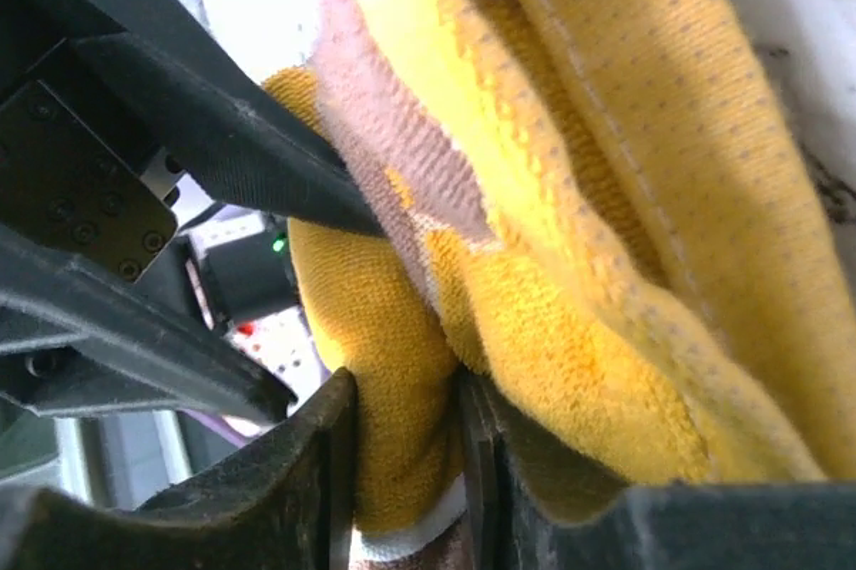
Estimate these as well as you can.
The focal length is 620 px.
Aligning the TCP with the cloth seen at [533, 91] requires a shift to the right.
